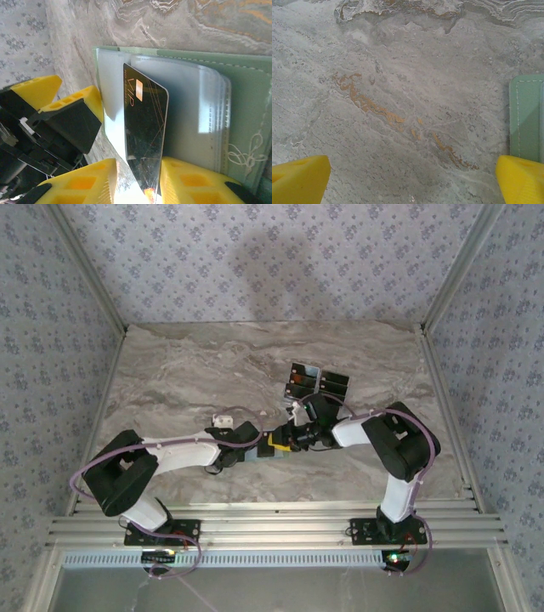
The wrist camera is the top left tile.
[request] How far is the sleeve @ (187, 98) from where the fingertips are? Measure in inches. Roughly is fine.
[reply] Approx. 2 in
